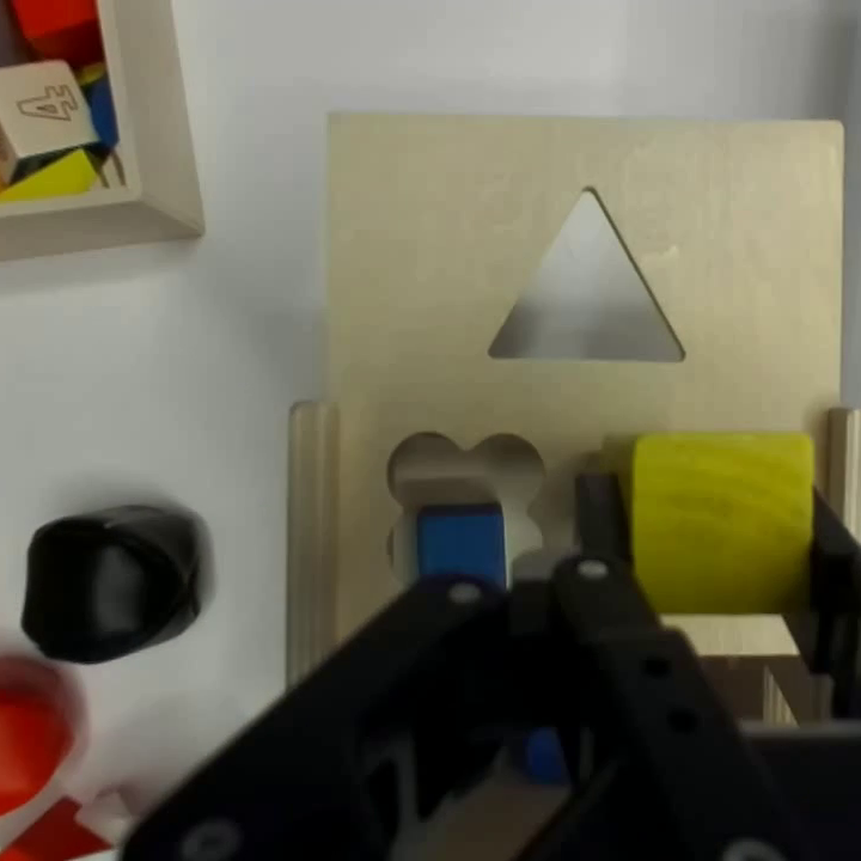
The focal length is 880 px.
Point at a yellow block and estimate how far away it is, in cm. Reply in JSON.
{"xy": [722, 524], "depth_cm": 14.8}
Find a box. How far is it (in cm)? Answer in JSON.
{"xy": [428, 275], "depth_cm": 21.2}
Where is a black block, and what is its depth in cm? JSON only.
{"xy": [114, 581], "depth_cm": 29.6}
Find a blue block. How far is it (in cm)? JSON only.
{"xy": [460, 544], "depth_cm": 30.2}
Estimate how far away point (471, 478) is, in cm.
32.6
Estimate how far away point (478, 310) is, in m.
0.21
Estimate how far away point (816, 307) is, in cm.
22.4
